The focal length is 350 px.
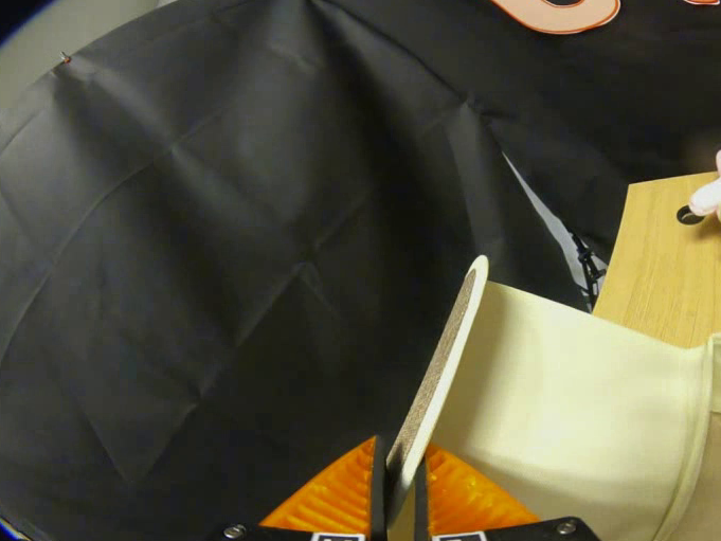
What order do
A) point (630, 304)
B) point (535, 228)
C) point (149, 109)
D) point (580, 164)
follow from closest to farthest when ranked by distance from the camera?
1. point (630, 304)
2. point (149, 109)
3. point (580, 164)
4. point (535, 228)

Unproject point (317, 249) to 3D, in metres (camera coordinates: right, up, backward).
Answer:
(-0.085, 0.048, -0.673)

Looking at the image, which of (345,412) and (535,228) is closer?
(345,412)

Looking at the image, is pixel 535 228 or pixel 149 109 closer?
pixel 149 109

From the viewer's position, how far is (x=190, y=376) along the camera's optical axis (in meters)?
0.56

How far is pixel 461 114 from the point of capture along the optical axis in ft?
2.57

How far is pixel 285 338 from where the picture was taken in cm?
63.6

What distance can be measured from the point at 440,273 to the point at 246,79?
68.3 centimetres

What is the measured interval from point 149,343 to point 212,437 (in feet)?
0.78

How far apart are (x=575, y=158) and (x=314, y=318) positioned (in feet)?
2.52

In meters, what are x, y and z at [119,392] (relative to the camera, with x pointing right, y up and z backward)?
(-0.467, -0.243, -0.500)

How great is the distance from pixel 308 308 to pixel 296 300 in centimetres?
2.9

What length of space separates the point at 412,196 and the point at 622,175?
546 millimetres

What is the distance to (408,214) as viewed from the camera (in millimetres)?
751

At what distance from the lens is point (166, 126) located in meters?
0.57

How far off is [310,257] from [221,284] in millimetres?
179

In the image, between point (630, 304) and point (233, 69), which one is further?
point (233, 69)

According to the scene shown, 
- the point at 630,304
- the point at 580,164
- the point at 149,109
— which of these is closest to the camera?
the point at 630,304

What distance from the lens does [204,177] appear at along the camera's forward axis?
1.980 ft

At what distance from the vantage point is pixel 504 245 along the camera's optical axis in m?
0.84

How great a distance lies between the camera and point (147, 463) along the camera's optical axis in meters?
0.49

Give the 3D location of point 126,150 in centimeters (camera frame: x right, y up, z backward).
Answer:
(-47.6, 28.4, -54.0)

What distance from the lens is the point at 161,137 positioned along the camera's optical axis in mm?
570
